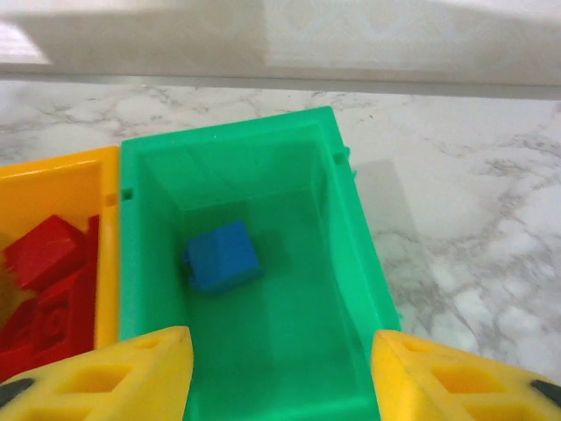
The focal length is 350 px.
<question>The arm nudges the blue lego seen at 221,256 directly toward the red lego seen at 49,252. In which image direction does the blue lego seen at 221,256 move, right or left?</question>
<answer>Left.</answer>
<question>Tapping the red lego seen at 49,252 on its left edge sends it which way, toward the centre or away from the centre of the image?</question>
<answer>Toward the centre.</answer>
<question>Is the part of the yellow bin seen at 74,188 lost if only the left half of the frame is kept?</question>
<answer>No.</answer>
